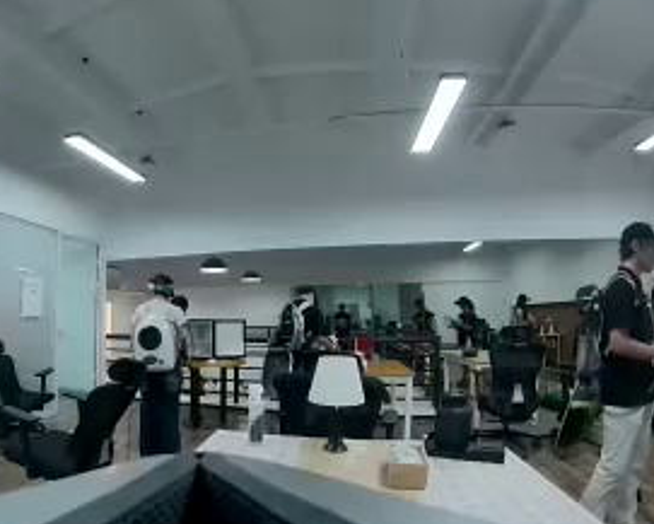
The z-distance from the camera to pixel (425, 66) is 356 cm.
The estimated depth of pixel (512, 220) from the camera is 458 cm.
Pixel (331, 27) sits 304 cm from the camera.
